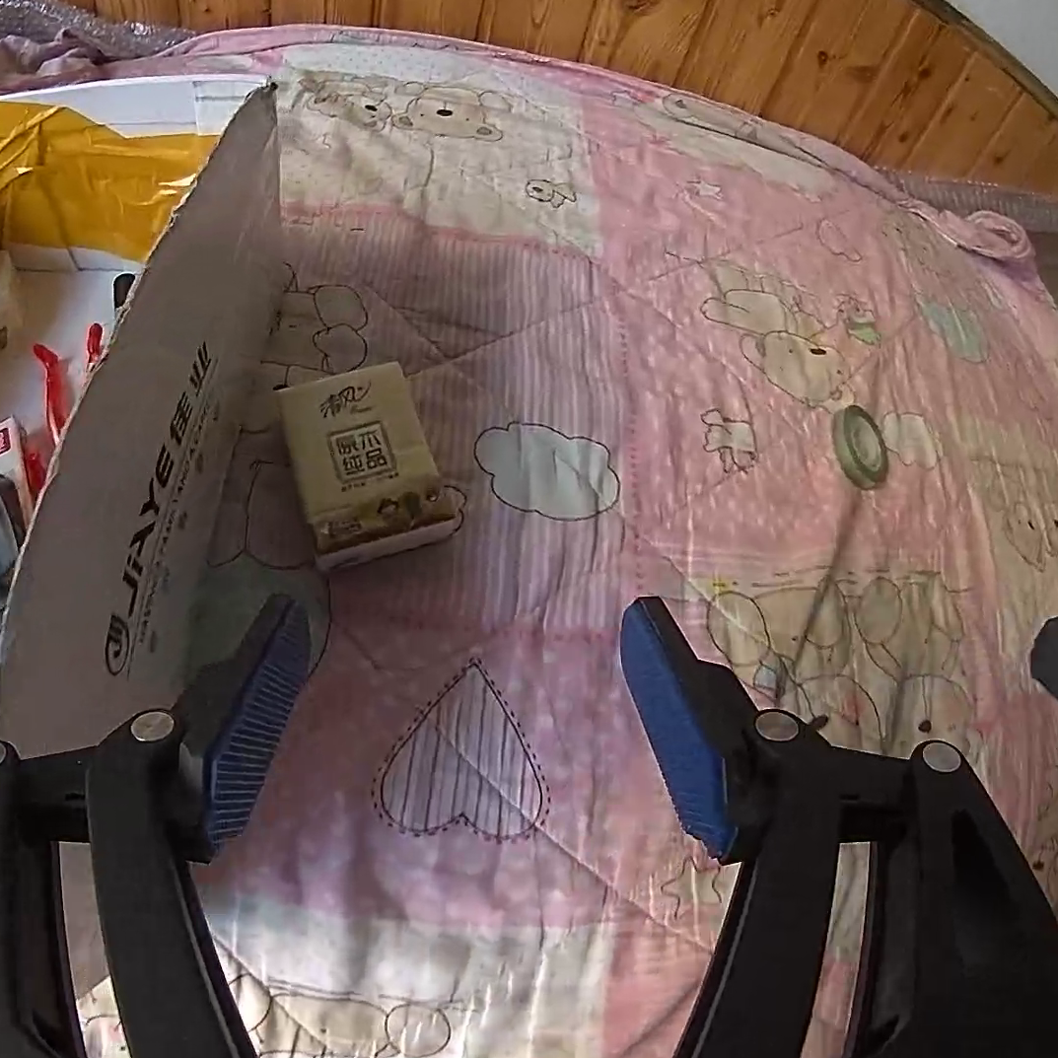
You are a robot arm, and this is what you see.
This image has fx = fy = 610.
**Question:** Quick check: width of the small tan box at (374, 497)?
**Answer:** Approximately 5.2 cm.

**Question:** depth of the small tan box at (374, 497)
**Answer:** Approximately 22.2 cm.

